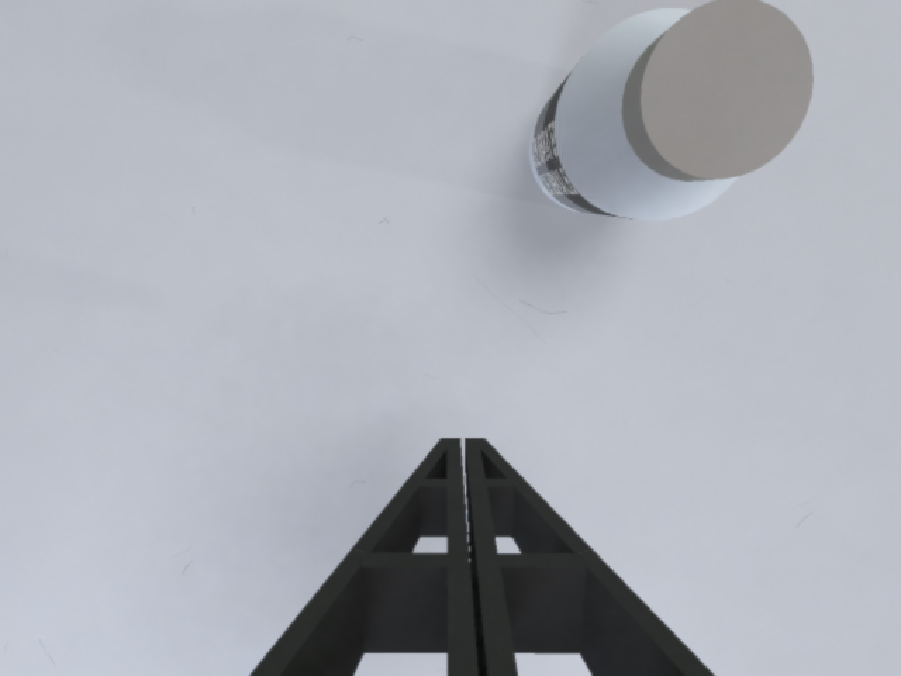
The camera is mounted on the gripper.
- How far to go forward till I'm level with the point at (753, 504)? Round it.
- 9 centimetres
- How much more must the gripper move forward for its fingers to be level with the point at (789, 607)? Round it.
- 9 centimetres
- What move in the plane perpendicular to the gripper's axis makes the tool tip face the bottle head-on? Round it.
- 4 centimetres to the right, 8 centimetres up
